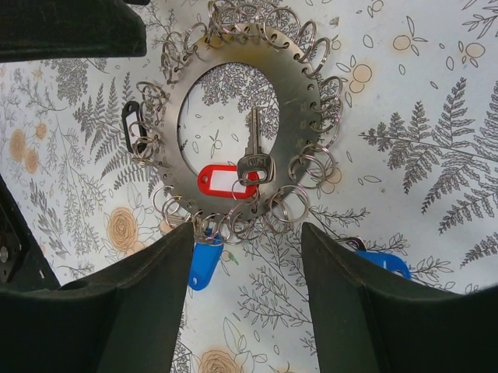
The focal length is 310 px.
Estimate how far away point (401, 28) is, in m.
0.16
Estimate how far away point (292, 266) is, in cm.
19.2
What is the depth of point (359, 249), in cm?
17.3
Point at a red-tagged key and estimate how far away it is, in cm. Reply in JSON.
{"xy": [216, 179], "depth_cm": 21.6}
